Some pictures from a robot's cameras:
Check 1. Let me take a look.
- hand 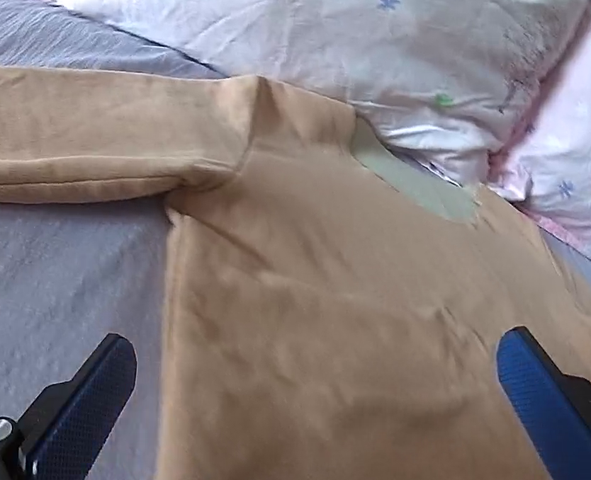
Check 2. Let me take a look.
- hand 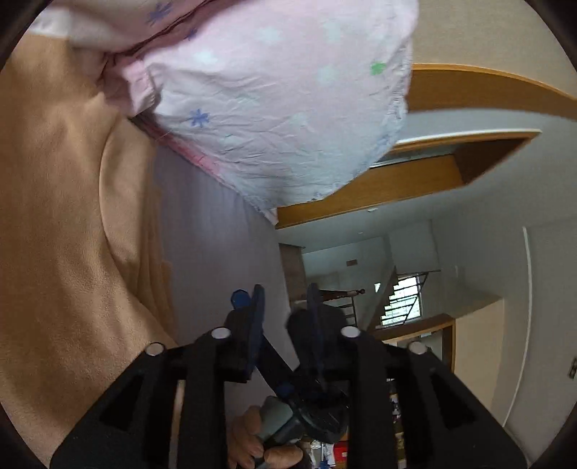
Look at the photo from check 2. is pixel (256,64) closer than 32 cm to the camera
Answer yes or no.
yes

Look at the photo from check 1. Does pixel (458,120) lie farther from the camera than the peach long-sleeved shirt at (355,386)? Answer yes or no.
yes

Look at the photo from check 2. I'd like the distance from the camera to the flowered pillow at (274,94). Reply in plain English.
It's about 18.5 cm away.

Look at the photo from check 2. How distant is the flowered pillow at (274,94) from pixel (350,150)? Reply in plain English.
That's roughly 16.1 cm.

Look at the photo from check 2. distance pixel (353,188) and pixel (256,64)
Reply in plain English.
Close to 155.4 cm.

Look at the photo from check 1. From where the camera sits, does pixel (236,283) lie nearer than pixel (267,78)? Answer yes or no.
yes

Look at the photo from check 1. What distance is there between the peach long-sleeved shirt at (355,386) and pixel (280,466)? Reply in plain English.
I'd say 6.2 cm.

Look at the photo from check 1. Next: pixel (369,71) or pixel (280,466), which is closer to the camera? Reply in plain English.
The closer one is pixel (280,466).

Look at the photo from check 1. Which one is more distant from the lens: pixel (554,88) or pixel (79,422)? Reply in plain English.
Looks like pixel (554,88).

